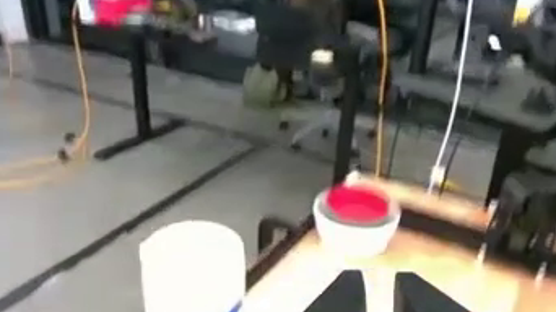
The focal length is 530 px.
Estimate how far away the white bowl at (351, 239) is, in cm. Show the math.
Actual size ≈ 14.5 cm
Edge pixels: (314, 220), (394, 233)
Apparent size = √((394 − 314)² + (233 − 220)²) = 81 px
Distance = focal length × actual size ÷ apparent size = 530 × 14.5 ÷ 81 = 94.9 cm
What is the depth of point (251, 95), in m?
3.857
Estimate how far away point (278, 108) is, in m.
3.842
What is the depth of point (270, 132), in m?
3.654
